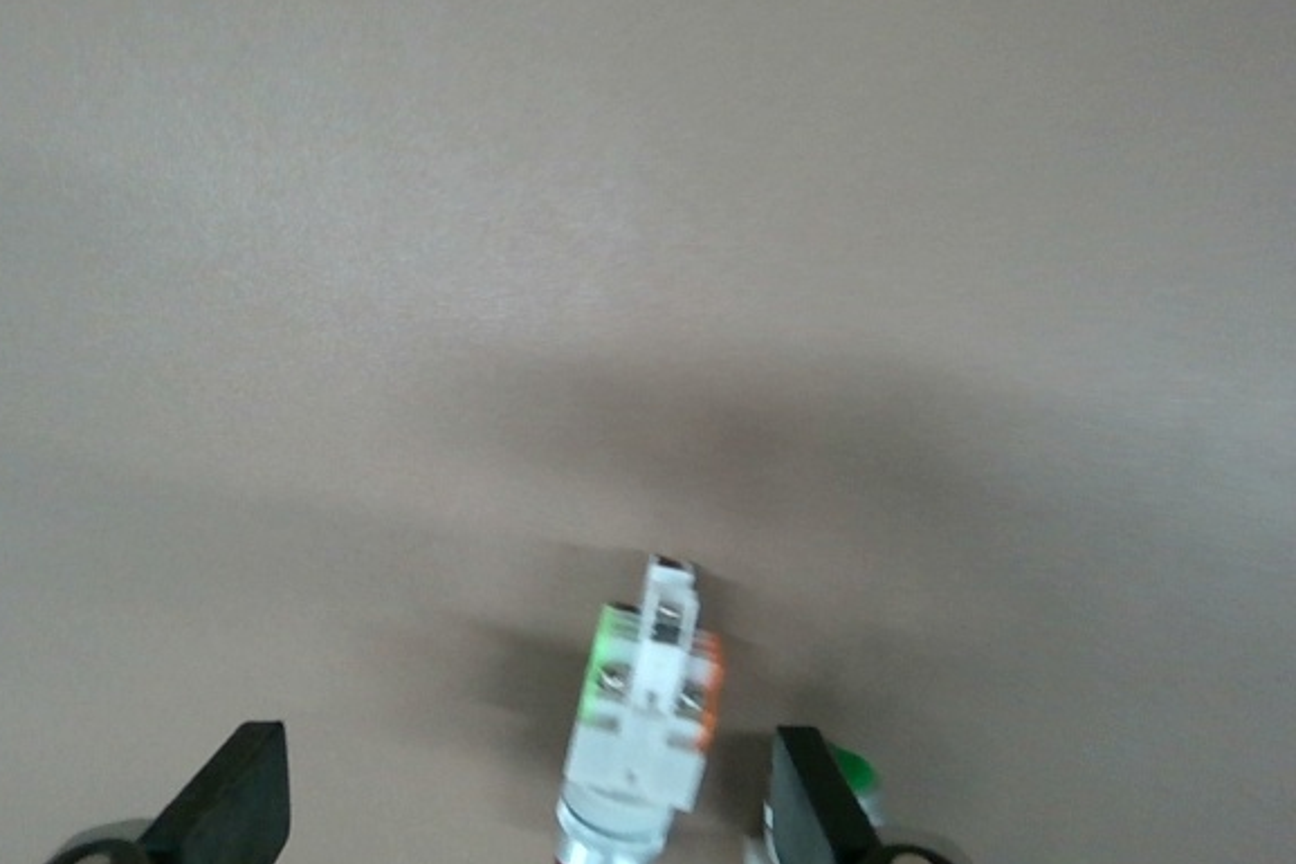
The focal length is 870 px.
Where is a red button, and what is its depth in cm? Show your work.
Location: (641, 746)
Edge pixels: (576, 715), (707, 747)
Size in the image = sqrt((707 - 576)^2 + (747 - 715)^2) = 135 px
Actual size: about 3.1 cm
Depth = focal length * actual size / size in the image = 870 * 3.1 / 135 = 20.0 cm
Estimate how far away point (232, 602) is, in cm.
24.0
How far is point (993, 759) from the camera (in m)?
0.232
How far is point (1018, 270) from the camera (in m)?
0.216
